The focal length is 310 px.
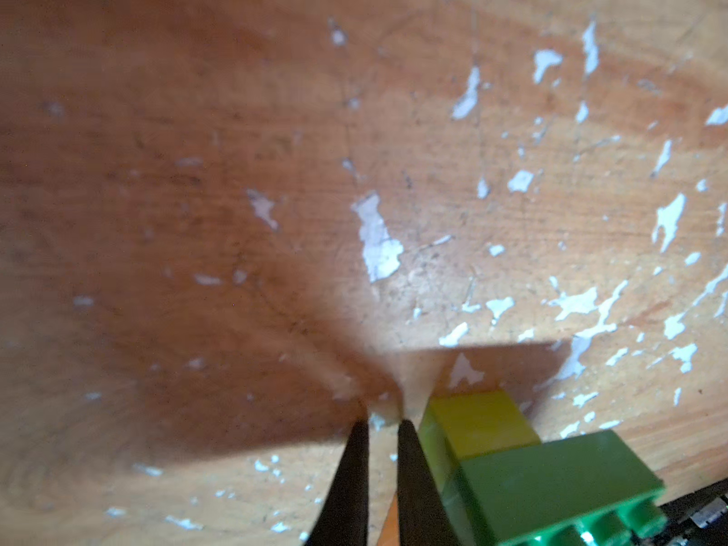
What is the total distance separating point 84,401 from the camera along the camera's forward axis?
0.229ft

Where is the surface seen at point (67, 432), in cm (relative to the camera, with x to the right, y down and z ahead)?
(-6.5, 3.3, 7.3)

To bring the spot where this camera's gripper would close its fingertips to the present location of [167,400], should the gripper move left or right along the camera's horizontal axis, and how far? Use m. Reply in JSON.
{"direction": "left", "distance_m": 0.052}

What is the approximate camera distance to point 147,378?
0.071 m

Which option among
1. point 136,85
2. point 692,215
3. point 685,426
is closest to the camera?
point 136,85

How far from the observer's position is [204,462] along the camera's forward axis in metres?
0.088

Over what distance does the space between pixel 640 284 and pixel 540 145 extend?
0.244ft

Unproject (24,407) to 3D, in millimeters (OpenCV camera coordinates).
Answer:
(-69, 26, 67)

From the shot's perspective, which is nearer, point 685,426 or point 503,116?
point 503,116

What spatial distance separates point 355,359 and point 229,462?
4.6cm

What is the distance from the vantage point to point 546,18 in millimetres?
56

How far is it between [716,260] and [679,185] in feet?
0.169

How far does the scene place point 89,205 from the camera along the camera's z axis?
5.3 cm

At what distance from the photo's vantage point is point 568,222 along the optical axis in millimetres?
81

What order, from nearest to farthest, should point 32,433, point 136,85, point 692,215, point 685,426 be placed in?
point 136,85 < point 32,433 < point 692,215 < point 685,426

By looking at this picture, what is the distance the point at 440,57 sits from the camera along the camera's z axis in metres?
0.055

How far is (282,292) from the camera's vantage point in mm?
69

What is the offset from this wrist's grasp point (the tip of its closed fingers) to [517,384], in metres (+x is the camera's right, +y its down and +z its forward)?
(0.051, -0.010, 0.015)

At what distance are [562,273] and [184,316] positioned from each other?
0.332 ft

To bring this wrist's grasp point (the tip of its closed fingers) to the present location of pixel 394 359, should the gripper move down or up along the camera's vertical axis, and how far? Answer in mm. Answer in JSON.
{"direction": "up", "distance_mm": 25}

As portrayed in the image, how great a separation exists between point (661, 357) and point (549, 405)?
6.2 centimetres

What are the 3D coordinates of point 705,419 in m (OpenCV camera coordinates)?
(0.230, 0.092, 0.193)

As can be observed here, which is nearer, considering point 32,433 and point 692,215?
point 32,433

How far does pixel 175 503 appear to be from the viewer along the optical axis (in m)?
0.093

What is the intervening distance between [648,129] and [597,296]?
0.164 ft

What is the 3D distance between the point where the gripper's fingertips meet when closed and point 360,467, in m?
0.021

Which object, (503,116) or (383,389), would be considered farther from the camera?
(383,389)
